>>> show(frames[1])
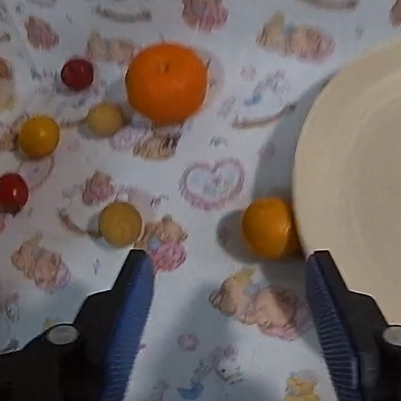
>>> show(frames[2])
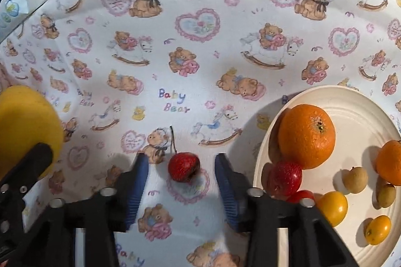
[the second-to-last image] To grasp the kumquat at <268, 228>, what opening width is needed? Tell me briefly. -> Roughly 2.4 centimeters.
